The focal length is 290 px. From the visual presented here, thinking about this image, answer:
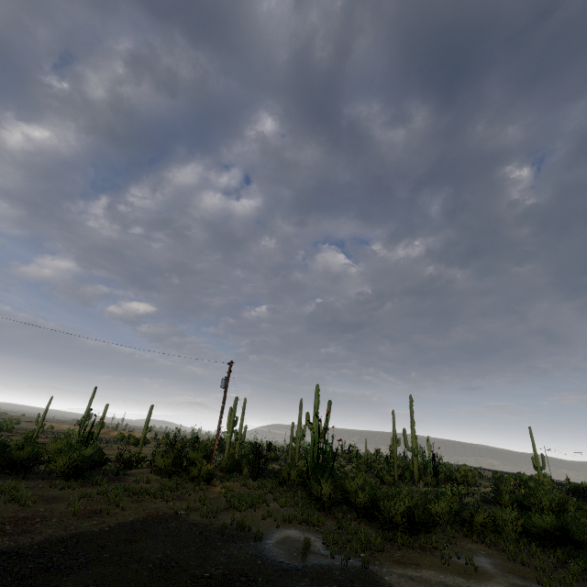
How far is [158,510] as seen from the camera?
12617mm

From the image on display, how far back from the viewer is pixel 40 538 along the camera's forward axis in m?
8.20

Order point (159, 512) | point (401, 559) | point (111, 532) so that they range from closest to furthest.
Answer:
1. point (111, 532)
2. point (401, 559)
3. point (159, 512)

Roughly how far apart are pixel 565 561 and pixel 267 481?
53.5ft

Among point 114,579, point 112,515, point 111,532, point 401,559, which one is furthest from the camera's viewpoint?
point 112,515

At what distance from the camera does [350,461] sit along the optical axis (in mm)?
58531

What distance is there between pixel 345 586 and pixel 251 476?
1895 centimetres

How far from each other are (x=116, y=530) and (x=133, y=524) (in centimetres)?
95

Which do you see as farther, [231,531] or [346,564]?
[231,531]

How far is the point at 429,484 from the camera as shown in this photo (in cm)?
3278

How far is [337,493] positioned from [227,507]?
592cm

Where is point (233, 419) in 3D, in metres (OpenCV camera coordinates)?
(-6.68, 14.03, 32.66)

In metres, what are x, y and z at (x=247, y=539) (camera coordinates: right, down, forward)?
(-1.62, 8.59, 10.23)

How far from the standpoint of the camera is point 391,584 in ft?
26.6

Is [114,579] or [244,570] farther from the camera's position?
[244,570]

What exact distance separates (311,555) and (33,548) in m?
7.79

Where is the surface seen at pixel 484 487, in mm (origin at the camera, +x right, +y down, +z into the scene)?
(25757, 26128, 39531)

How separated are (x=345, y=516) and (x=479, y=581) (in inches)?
313

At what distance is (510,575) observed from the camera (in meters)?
9.87

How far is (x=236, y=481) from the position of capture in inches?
811

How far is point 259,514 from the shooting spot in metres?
13.9

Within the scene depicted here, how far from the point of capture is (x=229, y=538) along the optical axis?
10.1 m

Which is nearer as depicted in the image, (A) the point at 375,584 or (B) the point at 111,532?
(A) the point at 375,584
